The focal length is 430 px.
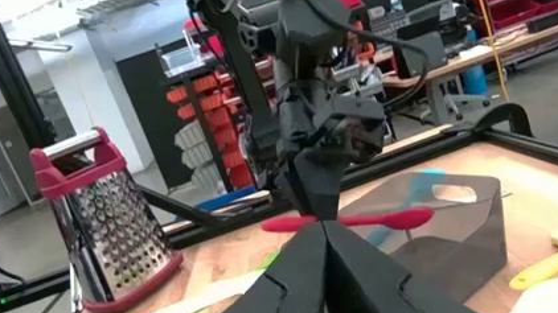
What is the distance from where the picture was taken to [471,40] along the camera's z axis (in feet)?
9.733

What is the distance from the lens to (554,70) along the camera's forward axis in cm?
473.8

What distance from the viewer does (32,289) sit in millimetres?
808

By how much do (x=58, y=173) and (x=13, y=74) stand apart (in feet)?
0.791

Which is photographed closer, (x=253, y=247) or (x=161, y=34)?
(x=253, y=247)

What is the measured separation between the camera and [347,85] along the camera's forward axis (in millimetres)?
2456

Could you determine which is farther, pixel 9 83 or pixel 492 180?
pixel 9 83

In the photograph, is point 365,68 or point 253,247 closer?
point 253,247

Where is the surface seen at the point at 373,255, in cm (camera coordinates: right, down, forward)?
(1.8, 1.9, 8.3)

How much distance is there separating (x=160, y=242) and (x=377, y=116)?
44.6 cm

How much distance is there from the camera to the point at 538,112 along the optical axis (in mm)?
3615

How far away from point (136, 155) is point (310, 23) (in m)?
5.321

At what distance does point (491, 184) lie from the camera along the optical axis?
16.22 inches

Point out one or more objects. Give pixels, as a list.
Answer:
- red utensil [368, 218]
- bin [468, 235]

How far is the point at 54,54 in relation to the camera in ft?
17.119

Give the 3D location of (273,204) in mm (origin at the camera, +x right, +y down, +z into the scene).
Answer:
(-11, 88, 794)

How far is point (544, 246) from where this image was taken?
41.7cm

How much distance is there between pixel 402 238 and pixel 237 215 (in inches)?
13.72
